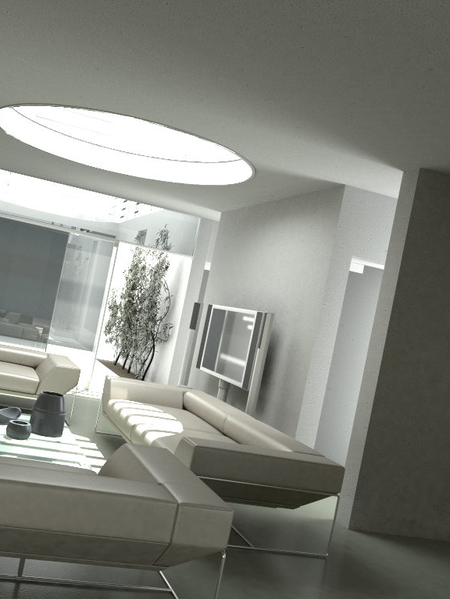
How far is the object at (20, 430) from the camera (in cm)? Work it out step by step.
Edge pixels: (6, 429), (31, 429)
Real size ≈ 17.9 cm
Size in the image = 31 − 6 = 25 px
Focal length ≈ 690 px
Depth = focal length × real size ÷ size in the image = 690 × 17.9 ÷ 25 = 494.0 cm
